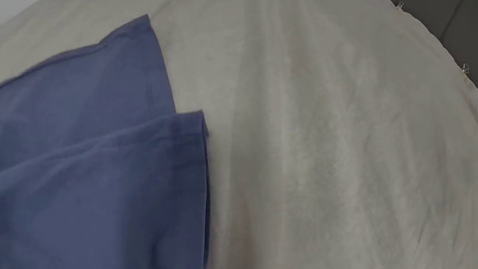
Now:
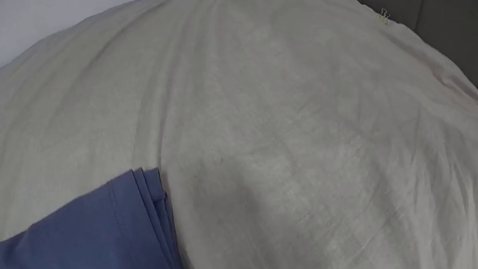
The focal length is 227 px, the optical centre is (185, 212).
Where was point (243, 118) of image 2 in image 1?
[373, 250]
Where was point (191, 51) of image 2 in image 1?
[292, 80]
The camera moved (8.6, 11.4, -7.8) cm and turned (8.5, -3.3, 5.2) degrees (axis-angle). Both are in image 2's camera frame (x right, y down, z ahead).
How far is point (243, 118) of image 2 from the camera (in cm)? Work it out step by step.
Same point in image 1: (373, 250)
Lens distortion: too large to triangulate
Estimated depth ≈ 18.5 cm
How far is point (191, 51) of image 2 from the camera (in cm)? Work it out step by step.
Same point in image 1: (292, 80)
Lens distortion: too large to triangulate
Estimated depth ≈ 25.1 cm
